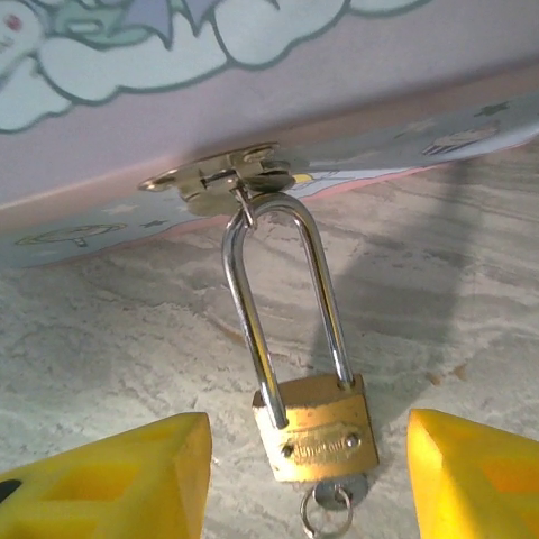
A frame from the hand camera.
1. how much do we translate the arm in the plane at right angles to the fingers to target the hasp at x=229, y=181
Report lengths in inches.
It needs 0.6 in to the left and 2.0 in up.
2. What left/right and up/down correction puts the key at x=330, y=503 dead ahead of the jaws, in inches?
Translate 0.3 in to the right and 1.9 in down.
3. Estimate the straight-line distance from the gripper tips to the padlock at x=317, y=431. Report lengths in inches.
I'd put it at 0.9 in.
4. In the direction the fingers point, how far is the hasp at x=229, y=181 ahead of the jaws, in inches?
0.4 in more.
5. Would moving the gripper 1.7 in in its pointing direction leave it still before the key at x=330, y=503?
No
